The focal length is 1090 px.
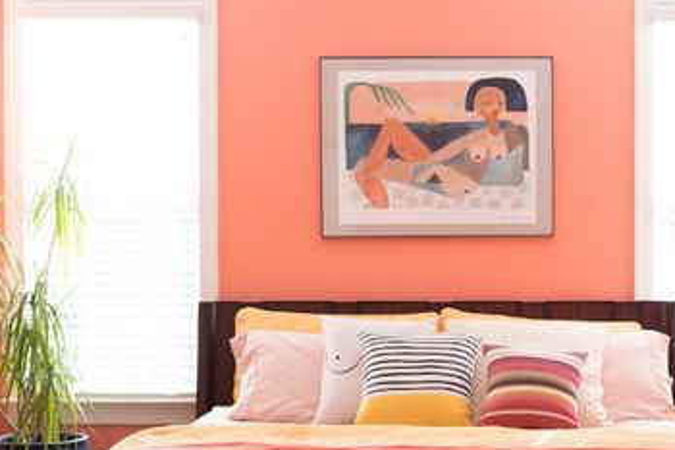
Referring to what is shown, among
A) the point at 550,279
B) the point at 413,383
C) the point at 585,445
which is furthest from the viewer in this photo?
the point at 550,279

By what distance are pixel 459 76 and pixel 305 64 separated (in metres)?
0.72

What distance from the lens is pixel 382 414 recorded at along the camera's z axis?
12.9 feet

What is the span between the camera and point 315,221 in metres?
5.15

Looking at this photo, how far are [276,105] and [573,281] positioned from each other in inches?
63.8

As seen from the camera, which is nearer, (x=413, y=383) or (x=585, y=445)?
(x=585, y=445)

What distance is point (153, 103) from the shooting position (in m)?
5.28

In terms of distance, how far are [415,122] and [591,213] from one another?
0.93 m

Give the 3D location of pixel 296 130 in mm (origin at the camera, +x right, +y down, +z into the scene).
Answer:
(-187, -438, 5189)

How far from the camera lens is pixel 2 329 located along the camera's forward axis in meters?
4.71

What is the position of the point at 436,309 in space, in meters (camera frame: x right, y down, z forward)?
(0.46, 0.39, 5.01)

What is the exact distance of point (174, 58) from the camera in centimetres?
529

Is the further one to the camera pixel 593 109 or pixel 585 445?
pixel 593 109

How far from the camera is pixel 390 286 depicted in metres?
5.12

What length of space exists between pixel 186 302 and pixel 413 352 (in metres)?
1.48

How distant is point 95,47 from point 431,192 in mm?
1714

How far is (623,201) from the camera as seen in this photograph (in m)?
5.07

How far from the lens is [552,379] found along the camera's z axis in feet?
12.9

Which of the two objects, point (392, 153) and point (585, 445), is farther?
point (392, 153)

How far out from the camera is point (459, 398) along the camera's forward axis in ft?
13.2

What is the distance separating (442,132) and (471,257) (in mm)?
600

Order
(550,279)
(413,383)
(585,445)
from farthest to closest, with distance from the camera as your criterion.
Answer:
(550,279) → (413,383) → (585,445)

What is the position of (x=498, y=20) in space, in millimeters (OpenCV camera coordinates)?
(762, -960, 5156)
